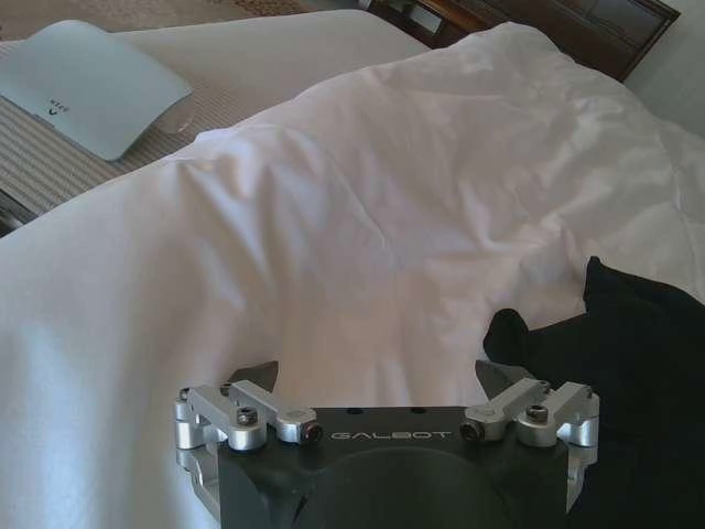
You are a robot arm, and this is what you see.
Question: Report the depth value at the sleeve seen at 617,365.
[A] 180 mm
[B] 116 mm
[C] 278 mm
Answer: C

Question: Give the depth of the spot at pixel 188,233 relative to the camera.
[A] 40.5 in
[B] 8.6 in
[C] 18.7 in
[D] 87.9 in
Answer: B

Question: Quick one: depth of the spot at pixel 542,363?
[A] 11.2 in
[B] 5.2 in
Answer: A

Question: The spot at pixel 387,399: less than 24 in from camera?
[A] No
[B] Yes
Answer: B

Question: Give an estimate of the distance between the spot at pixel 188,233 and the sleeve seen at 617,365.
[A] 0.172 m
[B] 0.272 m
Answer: B

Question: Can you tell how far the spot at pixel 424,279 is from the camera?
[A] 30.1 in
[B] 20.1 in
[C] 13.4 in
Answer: C

